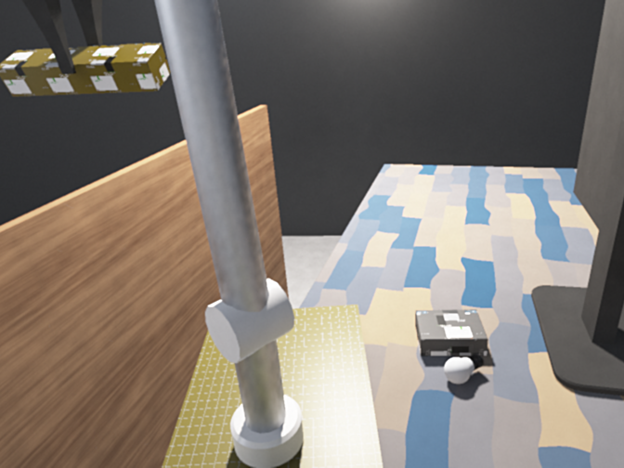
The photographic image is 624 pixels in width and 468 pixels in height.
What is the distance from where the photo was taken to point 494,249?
846 mm

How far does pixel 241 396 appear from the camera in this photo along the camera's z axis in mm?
456

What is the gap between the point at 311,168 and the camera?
2850mm

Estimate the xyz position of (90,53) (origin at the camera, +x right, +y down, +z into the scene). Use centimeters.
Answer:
(-24.7, -20.1, 52.8)

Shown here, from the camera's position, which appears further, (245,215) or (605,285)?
(605,285)

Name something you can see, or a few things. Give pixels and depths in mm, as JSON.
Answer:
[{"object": "box", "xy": [450, 332], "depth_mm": 597}, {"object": "bulb", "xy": [462, 368], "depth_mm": 538}]

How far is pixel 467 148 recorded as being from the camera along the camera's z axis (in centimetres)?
266.2

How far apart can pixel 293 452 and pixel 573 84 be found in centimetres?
262.3

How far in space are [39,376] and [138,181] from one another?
0.371m

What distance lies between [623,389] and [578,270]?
28.7 cm

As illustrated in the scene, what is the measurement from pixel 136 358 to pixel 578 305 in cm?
78.4

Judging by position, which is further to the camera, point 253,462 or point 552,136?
point 552,136

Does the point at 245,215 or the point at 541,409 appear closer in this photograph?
the point at 245,215

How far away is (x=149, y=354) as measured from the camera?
3.142 ft

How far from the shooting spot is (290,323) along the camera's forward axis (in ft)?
1.412

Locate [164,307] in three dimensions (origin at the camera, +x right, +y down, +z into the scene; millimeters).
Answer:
(-311, 156, 998)

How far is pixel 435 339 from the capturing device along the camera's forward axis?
0.589m

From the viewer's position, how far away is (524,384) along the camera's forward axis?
0.542 meters
